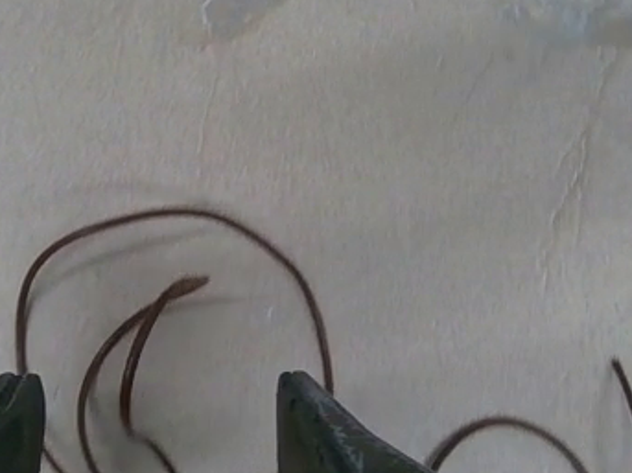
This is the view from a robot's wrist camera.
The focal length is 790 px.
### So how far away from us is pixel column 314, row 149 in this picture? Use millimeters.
Approximately 193 millimeters.

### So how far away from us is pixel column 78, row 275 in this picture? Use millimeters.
Approximately 178 millimeters.

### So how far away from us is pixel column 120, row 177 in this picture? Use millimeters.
Approximately 181 millimeters.

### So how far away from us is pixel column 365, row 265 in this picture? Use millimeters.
Approximately 196 millimeters.

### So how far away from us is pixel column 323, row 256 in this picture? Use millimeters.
Approximately 193 millimeters.

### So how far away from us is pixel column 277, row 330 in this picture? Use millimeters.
Approximately 190 millimeters.

